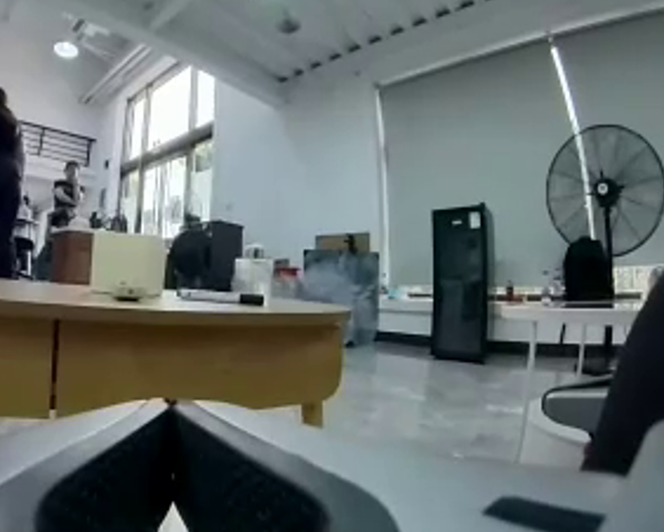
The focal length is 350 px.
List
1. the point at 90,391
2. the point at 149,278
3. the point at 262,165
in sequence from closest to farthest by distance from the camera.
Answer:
the point at 90,391
the point at 149,278
the point at 262,165

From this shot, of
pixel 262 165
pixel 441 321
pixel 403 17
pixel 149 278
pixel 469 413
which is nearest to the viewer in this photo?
pixel 149 278

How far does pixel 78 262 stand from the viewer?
186.5 cm

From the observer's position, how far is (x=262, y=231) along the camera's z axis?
4.415 meters

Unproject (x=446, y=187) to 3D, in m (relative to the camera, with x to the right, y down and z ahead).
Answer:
(1.116, -0.725, 3.605)

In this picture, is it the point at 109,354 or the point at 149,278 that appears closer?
the point at 109,354

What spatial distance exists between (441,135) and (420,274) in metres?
1.356

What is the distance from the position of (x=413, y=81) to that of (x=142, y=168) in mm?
4386

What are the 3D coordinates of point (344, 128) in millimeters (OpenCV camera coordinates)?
(205, -1487, 3912)

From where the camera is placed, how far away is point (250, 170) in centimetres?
453.2

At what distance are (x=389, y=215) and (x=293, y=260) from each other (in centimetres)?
116.4

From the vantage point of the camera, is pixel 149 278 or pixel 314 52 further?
pixel 314 52

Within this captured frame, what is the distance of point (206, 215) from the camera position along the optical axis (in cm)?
502.5

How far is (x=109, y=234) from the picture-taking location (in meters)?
0.508

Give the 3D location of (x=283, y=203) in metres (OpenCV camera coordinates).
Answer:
(-0.548, -0.743, 4.277)

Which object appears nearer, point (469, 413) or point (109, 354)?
point (109, 354)

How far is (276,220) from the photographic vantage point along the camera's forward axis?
4.315 metres

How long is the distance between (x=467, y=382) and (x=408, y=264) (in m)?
1.698

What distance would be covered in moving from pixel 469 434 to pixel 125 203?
5691mm

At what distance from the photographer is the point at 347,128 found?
391.1 centimetres

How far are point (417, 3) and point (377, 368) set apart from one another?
3.134m

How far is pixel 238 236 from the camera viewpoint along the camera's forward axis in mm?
4062

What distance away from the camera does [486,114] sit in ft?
11.252
